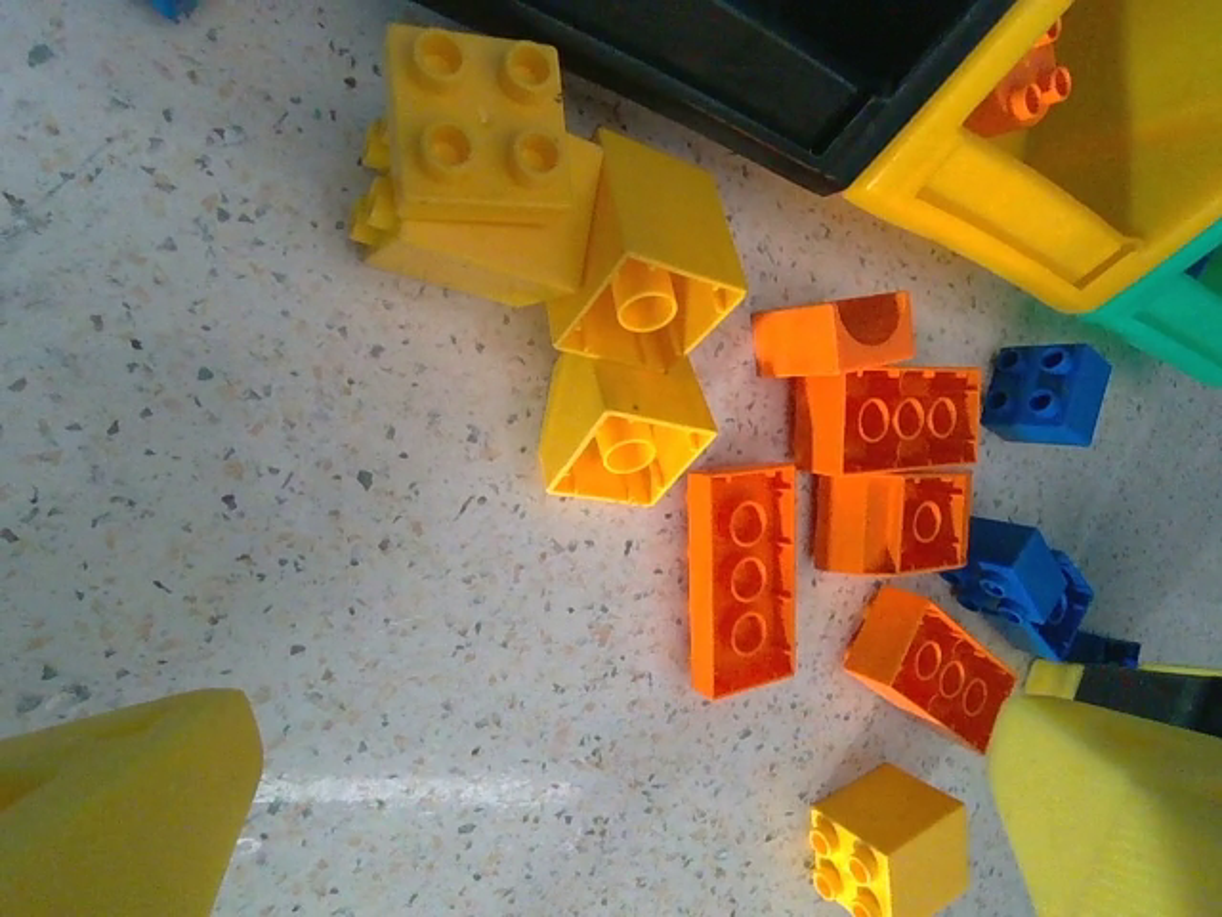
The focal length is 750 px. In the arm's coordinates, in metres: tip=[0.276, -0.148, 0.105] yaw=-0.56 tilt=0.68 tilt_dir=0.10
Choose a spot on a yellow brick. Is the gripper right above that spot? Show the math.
Yellow brick: pixel (478, 113)
Going straight down, the gripper lands at: (404, 579)
Gap right in the picture ≈ 0.003 m
Gap up in the picture ≈ 0.093 m
Picture right, in the arm's axes = (cos(yaw), sin(yaw)) = (cos(-0.56), sin(-0.56)) = (0.847, -0.531)
Picture up, in the arm's axes = (-sin(yaw), cos(yaw)) = (0.531, 0.847)
Move = gap right · picture right + gap up · picture up = 0.003 · (0.847, -0.531) + 0.093 · (0.531, 0.847) = (0.052, 0.077) m
Goal = tip + move = (0.276, -0.148) + (0.052, 0.077) = (0.328, -0.071) m
Length of the move = √(0.052² + 0.077²) = 0.093 m
Lined up (within 0.02 m)? 0.093 ≥ 0.02, so no
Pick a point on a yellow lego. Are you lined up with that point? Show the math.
Yellow lego: pixel (663, 272)
Going straight down, the gripper lands at: (404, 579)
Gap right in the picture ≈ 0.047 m
Gap up in the picture ≈ 0.068 m
Picture right, in the arm's axes = (cos(yaw), sin(yaw)) = (cos(-0.56), sin(-0.56)) = (0.847, -0.531)
Picture up, in the arm's axes = (-sin(yaw), cos(yaw)) = (0.531, 0.847)
Move = gap right · picture right + gap up · picture up = 0.047 · (0.847, -0.531) + 0.068 · (0.531, 0.847) = (0.076, 0.033) m
Goal = tip + move = (0.276, -0.148) + (0.076, 0.033) = (0.352, -0.115) m
Length of the move = √(0.076² + 0.033²) = 0.083 m
Lined up (within 0.02 m)? 0.083 ≥ 0.02, so no
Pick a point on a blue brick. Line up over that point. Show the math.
Blue brick: pixel (1045, 390)
Going straight down, the gripper lands at: (404, 579)
Gap right in the picture ≈ 0.215 m
Gap up in the picture ≈ 0.045 m
Picture right, in the arm's axes = (cos(yaw), sin(yaw)) = (cos(-0.56), sin(-0.56)) = (0.847, -0.531)
Picture up, in the arm's axes = (-sin(yaw), cos(yaw)) = (0.531, 0.847)
Move = gap right · picture right + gap up · picture up = 0.215 · (0.847, -0.531) + 0.045 · (0.531, 0.847) = (0.206, -0.076) m
Goal = tip + move = (0.276, -0.148) + (0.206, -0.076) = (0.482, -0.224) m
Length of the move = √(0.206² + (-0.076)²) = 0.220 m
Lined up already (within 0.02 m)? 0.220 ≥ 0.02, so no
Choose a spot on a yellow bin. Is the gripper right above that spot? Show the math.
Yellow bin: pixel (1072, 205)
Going straight down, the gripper lands at: (404, 579)
Gap right in the picture ≈ 0.182 m
Gap up in the picture ≈ 0.098 m
Picture right, in the arm's axes = (cos(yaw), sin(yaw)) = (cos(-0.56), sin(-0.56)) = (0.847, -0.531)
Picture up, in the arm's axes = (-sin(yaw), cos(yaw)) = (0.531, 0.847)
Move = gap right · picture right + gap up · picture up = 0.182 · (0.847, -0.531) + 0.098 · (0.531, 0.847) = (0.206, -0.014) m
Goal = tip + move = (0.276, -0.148) + (0.206, -0.014) = (0.482, -0.162) m
Length of the move = √(0.206² + (-0.014)²) = 0.206 m
Lined up (within 0.02 m)? 0.206 ≥ 0.02, so no
